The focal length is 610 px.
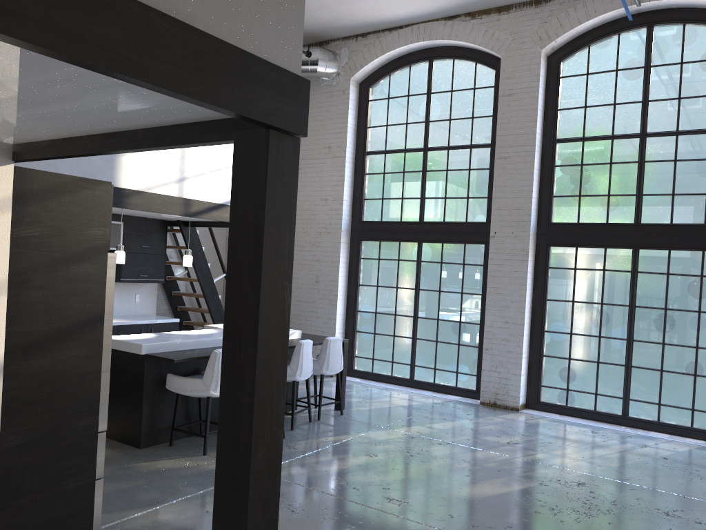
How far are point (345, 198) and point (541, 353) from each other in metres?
3.82

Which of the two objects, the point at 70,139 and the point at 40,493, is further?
the point at 40,493

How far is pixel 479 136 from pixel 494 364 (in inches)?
128

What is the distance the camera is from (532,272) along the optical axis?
8185 mm

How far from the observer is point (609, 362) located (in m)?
7.74

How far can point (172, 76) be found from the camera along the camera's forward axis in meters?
1.61

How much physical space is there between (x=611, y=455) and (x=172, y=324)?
19.0 ft

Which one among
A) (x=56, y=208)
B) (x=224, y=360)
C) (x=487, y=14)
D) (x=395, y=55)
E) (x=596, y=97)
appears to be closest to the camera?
(x=224, y=360)

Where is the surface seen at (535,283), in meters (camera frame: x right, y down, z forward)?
(2.45, 0.13, 8.22)

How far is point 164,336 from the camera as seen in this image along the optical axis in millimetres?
6134

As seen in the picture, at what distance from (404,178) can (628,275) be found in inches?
139

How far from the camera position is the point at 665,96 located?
7.45m

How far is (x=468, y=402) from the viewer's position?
8399 millimetres

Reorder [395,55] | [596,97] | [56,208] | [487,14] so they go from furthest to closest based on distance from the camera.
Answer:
1. [395,55]
2. [487,14]
3. [596,97]
4. [56,208]

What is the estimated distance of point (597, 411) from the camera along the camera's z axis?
7755mm

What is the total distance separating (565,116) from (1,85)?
7.46 m

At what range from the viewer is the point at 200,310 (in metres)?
9.60

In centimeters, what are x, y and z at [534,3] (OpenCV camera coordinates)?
(239, -356, 805)

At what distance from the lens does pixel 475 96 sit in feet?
29.0

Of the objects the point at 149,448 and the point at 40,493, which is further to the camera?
the point at 149,448

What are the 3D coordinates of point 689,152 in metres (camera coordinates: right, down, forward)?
(4.02, -1.45, 7.29)

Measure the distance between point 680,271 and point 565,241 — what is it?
4.57 feet

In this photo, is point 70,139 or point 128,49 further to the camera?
point 70,139
